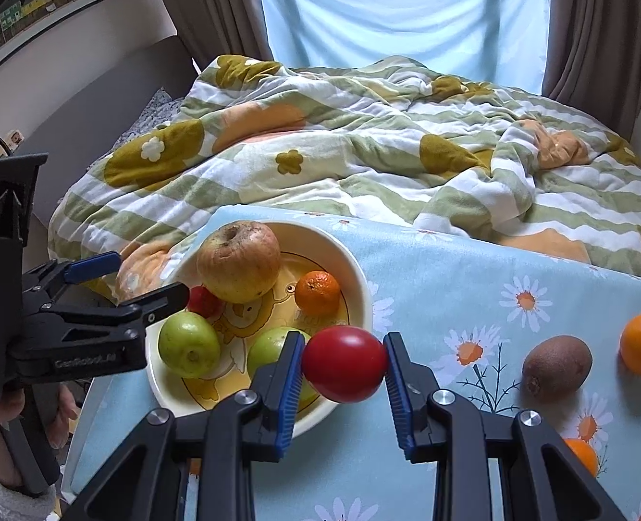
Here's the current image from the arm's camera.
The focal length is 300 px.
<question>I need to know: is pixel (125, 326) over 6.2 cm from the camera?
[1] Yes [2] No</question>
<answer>[1] Yes</answer>
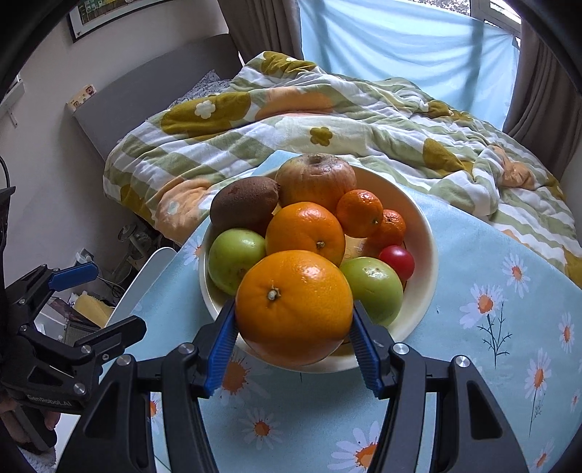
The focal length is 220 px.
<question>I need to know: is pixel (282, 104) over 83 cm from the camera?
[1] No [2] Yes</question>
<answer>[1] No</answer>
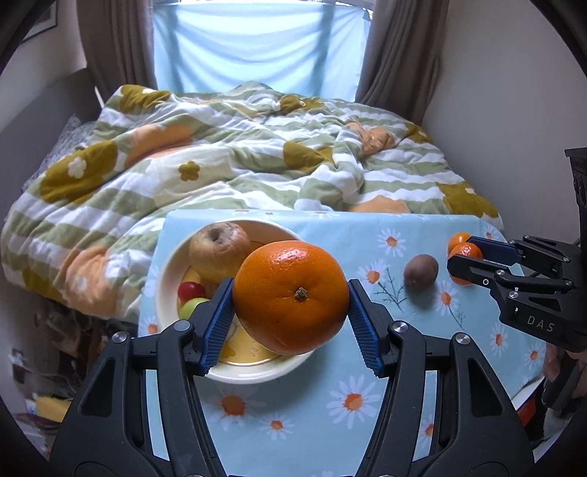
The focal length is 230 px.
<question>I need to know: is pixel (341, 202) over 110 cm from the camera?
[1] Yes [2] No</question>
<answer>[2] No</answer>
